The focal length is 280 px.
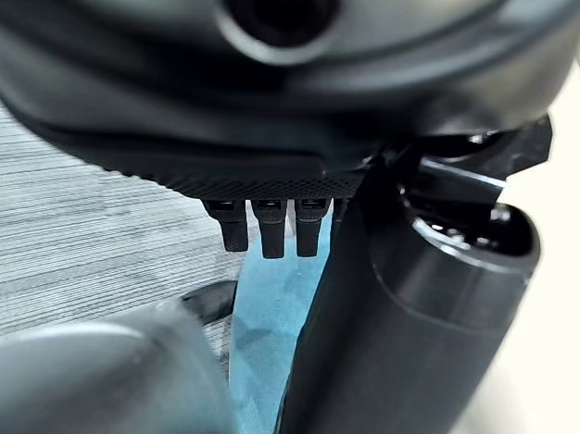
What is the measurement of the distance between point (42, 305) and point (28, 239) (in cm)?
13.5

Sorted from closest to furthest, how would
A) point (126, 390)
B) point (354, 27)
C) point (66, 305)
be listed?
point (354, 27) < point (126, 390) < point (66, 305)

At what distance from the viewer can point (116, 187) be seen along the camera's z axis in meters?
0.625

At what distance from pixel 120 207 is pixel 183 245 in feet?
0.500

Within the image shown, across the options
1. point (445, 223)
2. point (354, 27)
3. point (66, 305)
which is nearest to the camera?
point (354, 27)

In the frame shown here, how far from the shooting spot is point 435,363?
6.6cm

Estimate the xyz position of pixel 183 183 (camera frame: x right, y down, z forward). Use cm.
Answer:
(-3.0, -0.9, 8.1)

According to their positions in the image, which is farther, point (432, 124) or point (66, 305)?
point (66, 305)

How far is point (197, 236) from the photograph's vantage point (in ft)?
2.036

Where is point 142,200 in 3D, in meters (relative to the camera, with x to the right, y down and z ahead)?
(-0.318, -0.035, 0.625)

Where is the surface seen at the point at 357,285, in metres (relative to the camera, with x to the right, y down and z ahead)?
(0.018, 0.018, 0.072)

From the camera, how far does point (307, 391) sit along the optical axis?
3.42 inches

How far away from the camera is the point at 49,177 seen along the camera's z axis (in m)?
0.609

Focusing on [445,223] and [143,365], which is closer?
[445,223]

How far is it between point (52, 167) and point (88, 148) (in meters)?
0.718

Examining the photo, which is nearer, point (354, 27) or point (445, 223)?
point (354, 27)

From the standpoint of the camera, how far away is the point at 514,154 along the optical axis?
6.5 cm

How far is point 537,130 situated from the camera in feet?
0.211

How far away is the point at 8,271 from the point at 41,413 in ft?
1.977

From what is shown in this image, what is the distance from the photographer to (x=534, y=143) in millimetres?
65

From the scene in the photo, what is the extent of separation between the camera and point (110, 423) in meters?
0.116

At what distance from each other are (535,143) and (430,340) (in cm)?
5.4

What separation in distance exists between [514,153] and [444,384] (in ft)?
0.196
